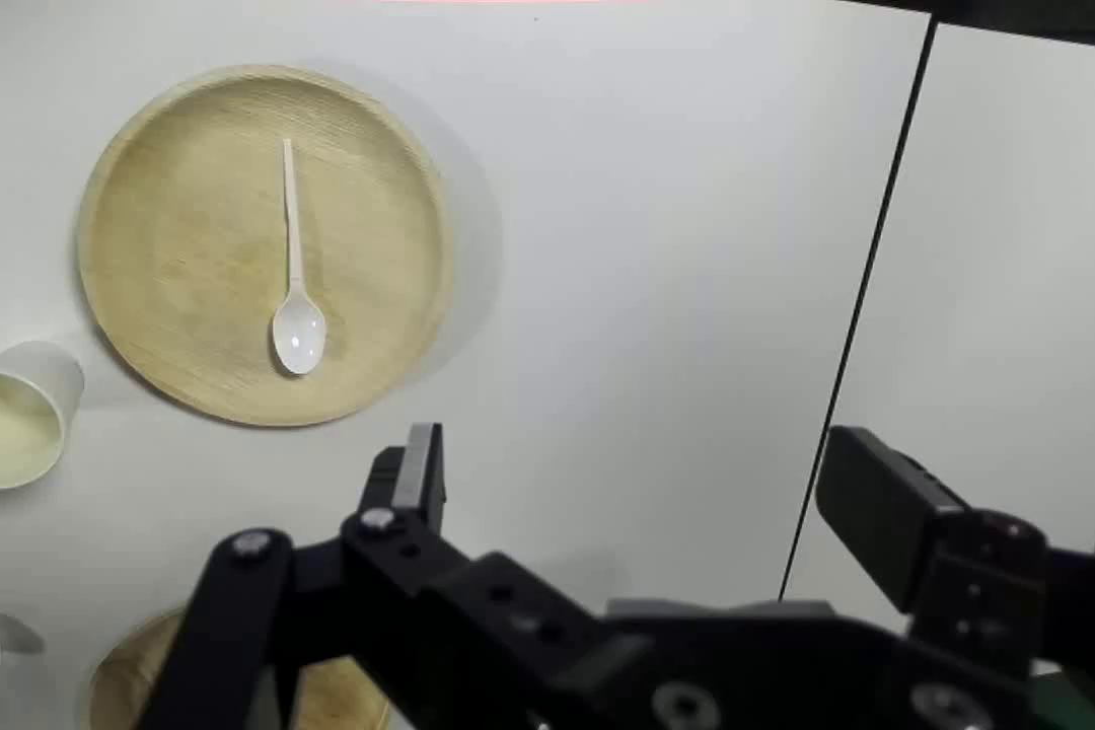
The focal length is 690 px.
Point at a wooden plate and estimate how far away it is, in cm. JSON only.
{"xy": [179, 216], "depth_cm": 46.9}
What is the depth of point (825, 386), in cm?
67.1
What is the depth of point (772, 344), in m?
0.638
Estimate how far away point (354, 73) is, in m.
0.472
